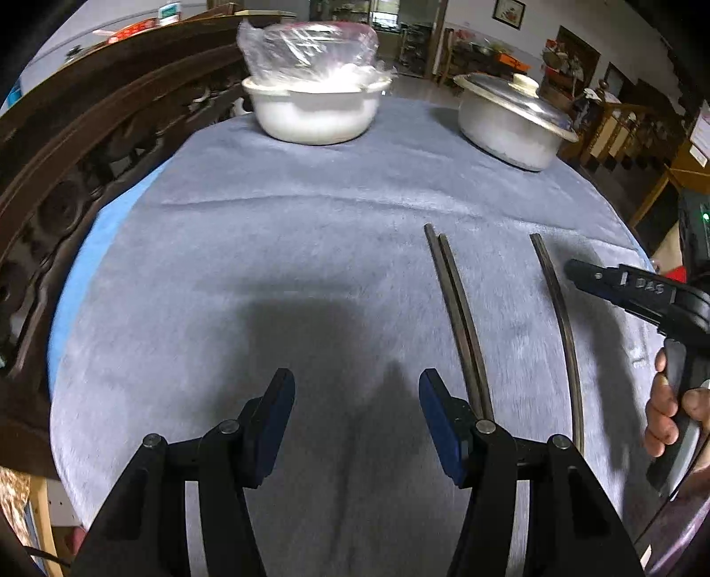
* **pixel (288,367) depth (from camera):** 0.15 m
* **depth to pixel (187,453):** 0.06 m
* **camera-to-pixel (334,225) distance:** 0.21 m
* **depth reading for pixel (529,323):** 0.18 m
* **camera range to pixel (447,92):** 2.61 m
